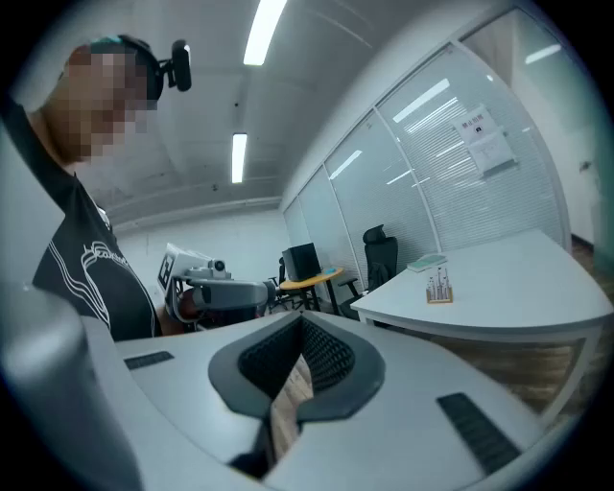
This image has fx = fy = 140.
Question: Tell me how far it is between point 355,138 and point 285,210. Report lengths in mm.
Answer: Roughly 2916 mm.

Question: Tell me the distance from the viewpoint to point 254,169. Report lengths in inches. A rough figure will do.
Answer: Roughly 142 in.

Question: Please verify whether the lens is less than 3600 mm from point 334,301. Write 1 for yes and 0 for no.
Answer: 1

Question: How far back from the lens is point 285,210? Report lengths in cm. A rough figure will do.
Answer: Roughly 420 cm.

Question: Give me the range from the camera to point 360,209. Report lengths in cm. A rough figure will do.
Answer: Roughly 185 cm.

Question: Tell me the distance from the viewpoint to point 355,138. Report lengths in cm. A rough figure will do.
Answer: Roughly 160 cm.

